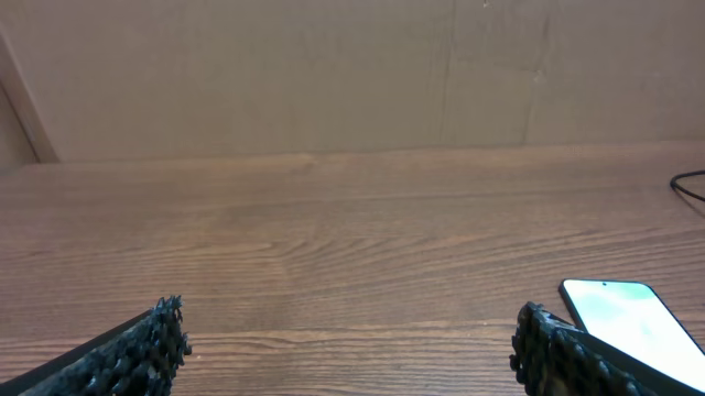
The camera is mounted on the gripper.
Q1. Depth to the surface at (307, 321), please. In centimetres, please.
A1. 30.4

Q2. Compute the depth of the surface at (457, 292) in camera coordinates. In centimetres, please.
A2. 32.7

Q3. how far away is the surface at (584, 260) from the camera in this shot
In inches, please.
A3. 14.1

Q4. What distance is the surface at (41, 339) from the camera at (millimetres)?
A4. 297

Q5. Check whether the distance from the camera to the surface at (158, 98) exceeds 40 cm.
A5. Yep.

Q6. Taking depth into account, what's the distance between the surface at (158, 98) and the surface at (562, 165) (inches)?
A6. 25.3

